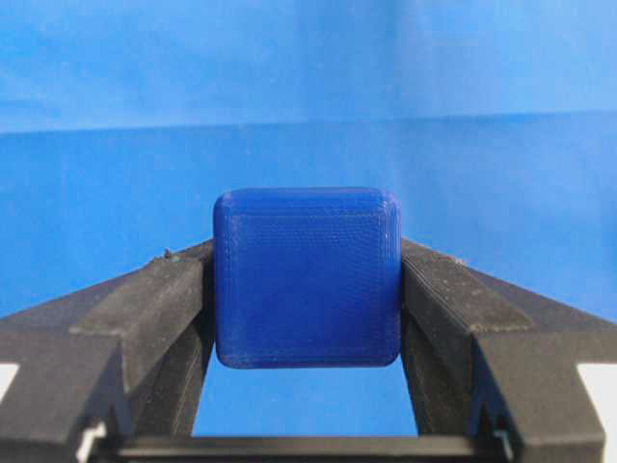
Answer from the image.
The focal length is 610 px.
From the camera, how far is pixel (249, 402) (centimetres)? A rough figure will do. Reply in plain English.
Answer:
From the lens, pixel (249, 402) is about 34 centimetres away.
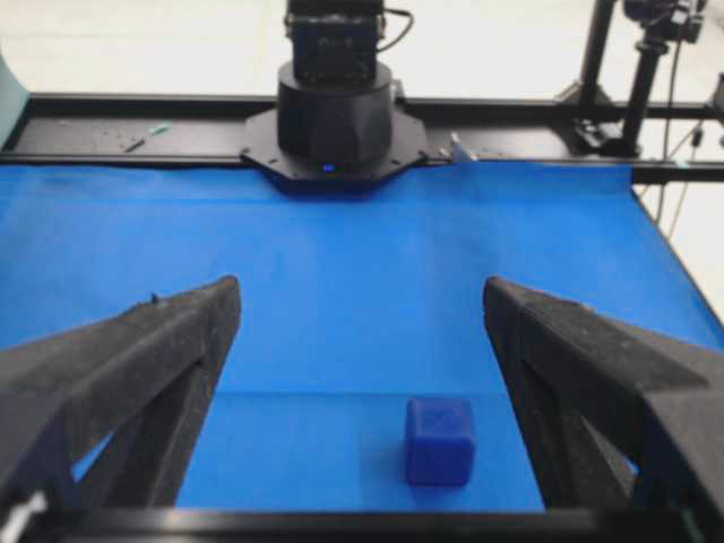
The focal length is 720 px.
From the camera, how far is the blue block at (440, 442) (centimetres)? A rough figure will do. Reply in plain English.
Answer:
From the lens, the blue block at (440, 442) is about 41 centimetres away.
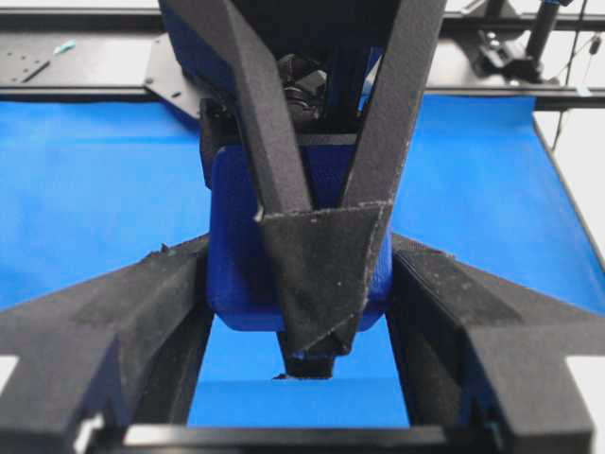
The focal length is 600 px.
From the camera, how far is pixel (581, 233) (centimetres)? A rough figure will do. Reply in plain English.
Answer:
From the lens, pixel (581, 233) is about 52 centimetres away.
